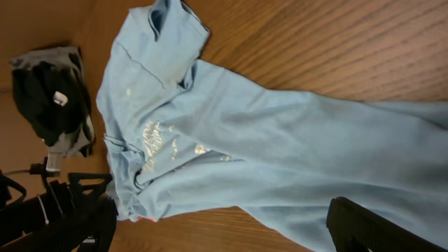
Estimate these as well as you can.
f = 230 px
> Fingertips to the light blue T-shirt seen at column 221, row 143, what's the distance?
About 180 mm.
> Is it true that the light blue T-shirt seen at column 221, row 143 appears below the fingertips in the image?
No.
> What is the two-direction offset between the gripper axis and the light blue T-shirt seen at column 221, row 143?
Left 2 mm and down 62 mm.
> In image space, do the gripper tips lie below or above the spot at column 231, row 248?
Above.
